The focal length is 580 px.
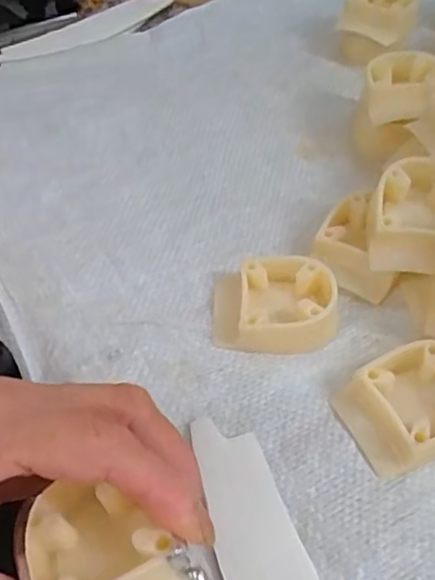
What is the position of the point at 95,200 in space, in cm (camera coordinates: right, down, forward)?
(-7.3, -5.4, 35.2)

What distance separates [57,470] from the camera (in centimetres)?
15.8

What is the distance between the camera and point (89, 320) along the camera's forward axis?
11.72 inches

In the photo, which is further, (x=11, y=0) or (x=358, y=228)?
(x=11, y=0)

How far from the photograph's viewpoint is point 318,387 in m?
0.274

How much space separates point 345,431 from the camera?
0.258 m

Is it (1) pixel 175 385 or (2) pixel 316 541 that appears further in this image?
(1) pixel 175 385

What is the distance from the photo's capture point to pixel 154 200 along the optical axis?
356mm

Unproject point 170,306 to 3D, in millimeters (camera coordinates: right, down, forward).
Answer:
(-25, 9, 302)

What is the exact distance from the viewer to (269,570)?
21.5 centimetres

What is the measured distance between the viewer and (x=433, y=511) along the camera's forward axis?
0.773ft

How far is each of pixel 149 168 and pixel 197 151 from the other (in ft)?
0.112

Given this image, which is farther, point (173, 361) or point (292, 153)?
point (292, 153)

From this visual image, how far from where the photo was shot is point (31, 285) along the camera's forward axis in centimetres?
30.9

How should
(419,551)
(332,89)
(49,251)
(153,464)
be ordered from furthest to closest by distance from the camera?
(332,89) → (49,251) → (419,551) → (153,464)

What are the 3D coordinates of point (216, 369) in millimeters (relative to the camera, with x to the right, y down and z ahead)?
(0, 38, 278)

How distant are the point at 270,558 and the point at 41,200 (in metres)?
0.239

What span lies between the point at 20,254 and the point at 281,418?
0.170 m

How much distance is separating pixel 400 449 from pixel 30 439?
0.517ft

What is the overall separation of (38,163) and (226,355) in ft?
0.598

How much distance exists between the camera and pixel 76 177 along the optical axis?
36.1 cm

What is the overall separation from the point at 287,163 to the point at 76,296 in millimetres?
162

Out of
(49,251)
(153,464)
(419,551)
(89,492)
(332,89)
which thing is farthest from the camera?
(332,89)
